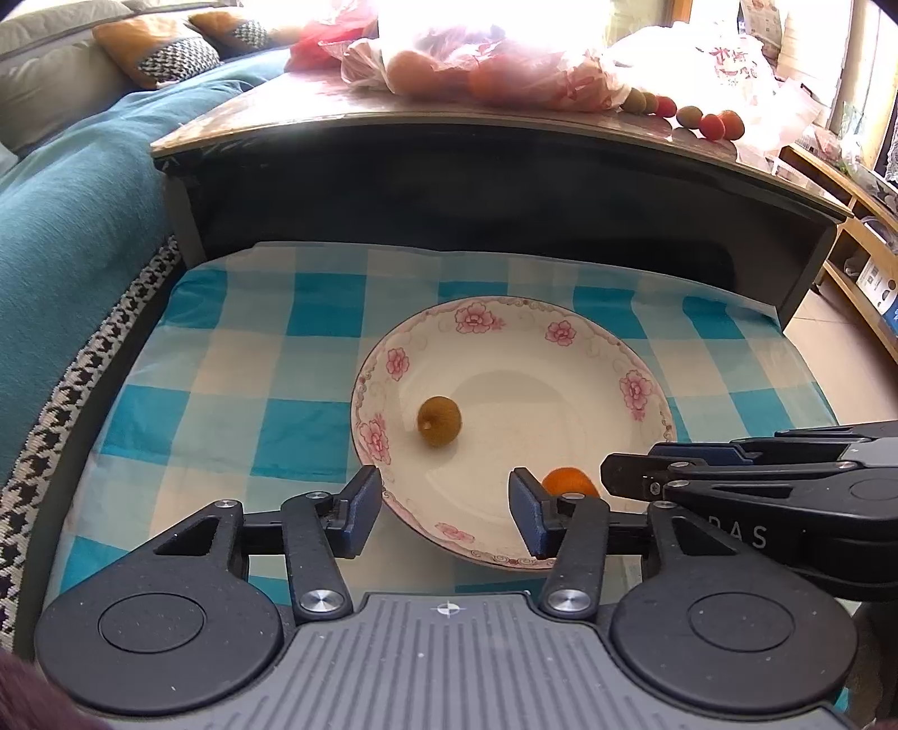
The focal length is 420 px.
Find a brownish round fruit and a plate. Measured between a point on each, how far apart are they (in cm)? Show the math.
Brownish round fruit: pixel (439, 421), depth ≈ 22.8 cm
Plate: pixel (637, 387), depth ≈ 25.0 cm
Gap across the image ≈ 12.7 cm
Depth gap = 25.0 - 22.8 = 2.2 cm
Total distance = sqrt(gap across the image^2 + depth gap^2) = sqrt(12.7^2 + 2.2^2) = 12.9 cm
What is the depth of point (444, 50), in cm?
21.8
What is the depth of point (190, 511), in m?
0.196
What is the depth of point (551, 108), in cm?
24.8
